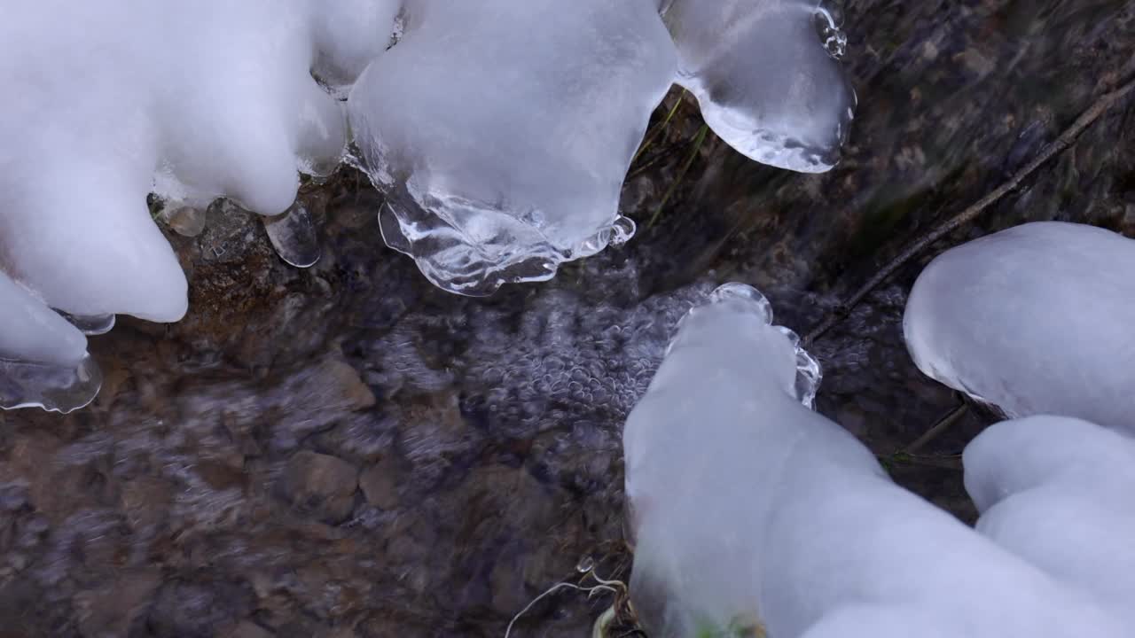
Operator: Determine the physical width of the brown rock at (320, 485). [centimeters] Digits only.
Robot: 5.0
